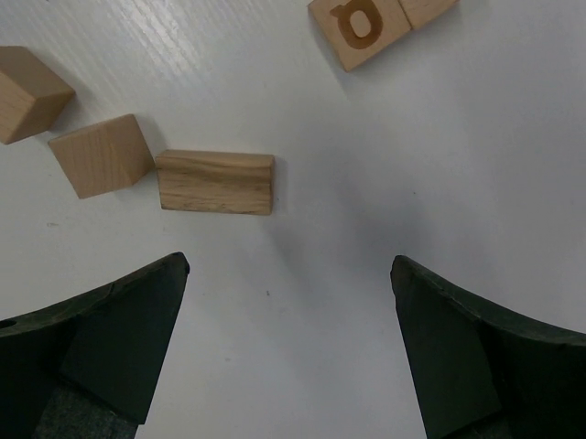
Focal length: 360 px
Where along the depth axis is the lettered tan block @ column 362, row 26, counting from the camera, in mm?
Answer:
139 mm
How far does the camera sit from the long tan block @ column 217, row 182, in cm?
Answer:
18.5 cm
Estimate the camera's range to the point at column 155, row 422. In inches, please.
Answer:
11.7 in
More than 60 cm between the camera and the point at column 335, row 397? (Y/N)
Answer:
N
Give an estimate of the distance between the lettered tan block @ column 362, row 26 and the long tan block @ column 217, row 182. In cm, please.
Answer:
9.9 cm
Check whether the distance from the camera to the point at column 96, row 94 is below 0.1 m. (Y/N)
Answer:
N
